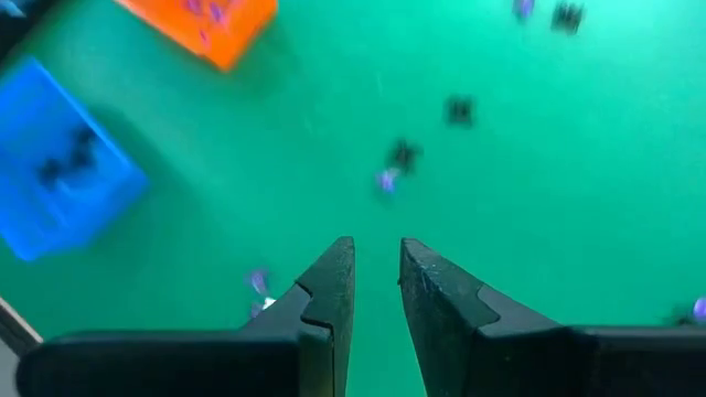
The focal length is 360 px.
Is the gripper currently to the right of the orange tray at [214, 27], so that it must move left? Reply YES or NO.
YES

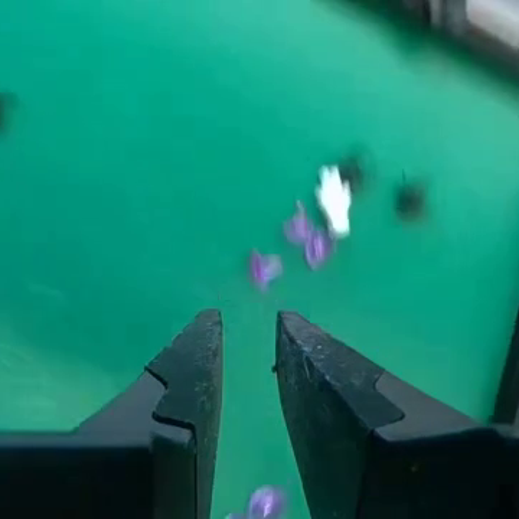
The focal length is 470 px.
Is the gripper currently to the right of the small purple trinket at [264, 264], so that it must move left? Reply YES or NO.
NO

